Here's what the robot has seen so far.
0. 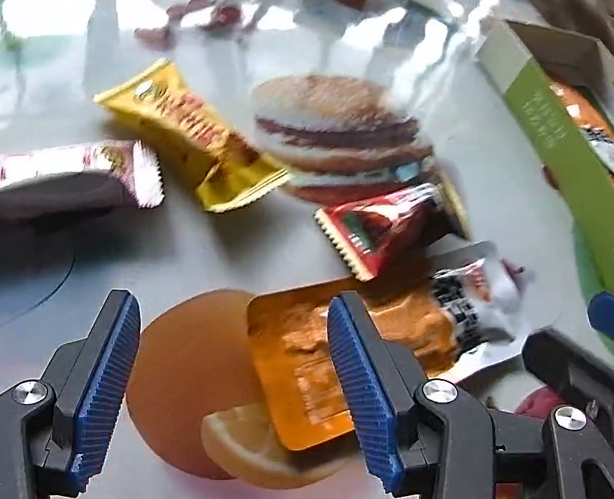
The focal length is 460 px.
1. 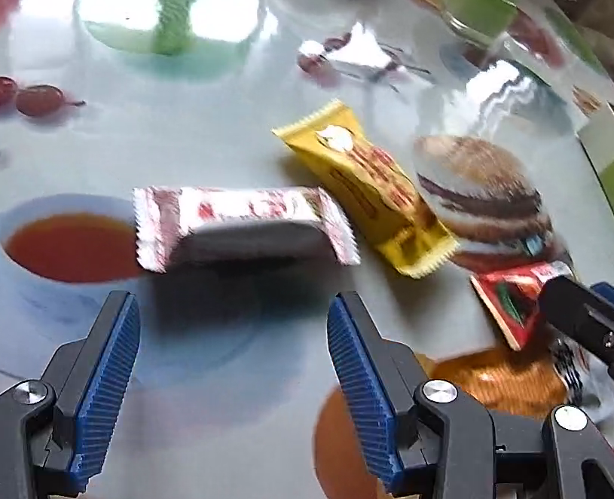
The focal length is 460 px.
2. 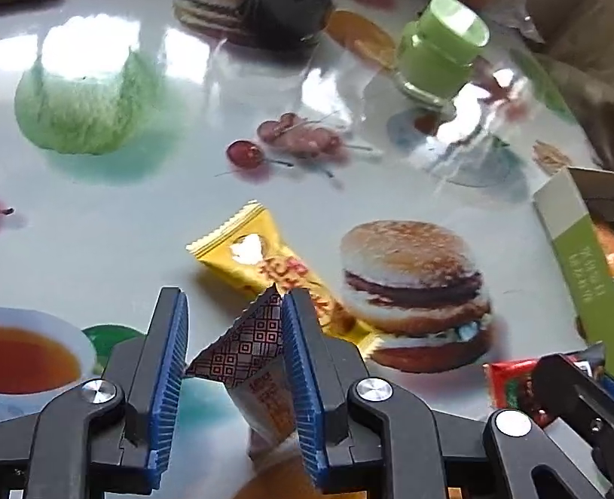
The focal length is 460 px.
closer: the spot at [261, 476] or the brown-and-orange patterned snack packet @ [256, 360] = brown-and-orange patterned snack packet @ [256, 360]
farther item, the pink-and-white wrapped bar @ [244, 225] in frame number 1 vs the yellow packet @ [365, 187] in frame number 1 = yellow packet
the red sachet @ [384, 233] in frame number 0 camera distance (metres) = 0.173
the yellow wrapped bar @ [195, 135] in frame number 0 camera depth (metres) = 0.164
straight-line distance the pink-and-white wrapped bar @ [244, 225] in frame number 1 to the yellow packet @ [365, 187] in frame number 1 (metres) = 0.052
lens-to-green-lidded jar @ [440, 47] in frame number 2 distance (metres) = 0.278
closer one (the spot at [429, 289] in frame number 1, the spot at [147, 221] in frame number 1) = spot at [147, 221] in frame number 1
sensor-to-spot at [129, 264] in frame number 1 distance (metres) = 0.142
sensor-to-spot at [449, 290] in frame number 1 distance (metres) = 0.188
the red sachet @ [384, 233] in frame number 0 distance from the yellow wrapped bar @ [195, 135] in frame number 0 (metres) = 0.079
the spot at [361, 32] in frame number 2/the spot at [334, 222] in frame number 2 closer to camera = spot at [334, 222] in frame number 2
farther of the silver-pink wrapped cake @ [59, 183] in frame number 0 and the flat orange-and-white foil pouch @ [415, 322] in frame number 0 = flat orange-and-white foil pouch
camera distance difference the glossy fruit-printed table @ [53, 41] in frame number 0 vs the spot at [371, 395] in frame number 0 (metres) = 0.100
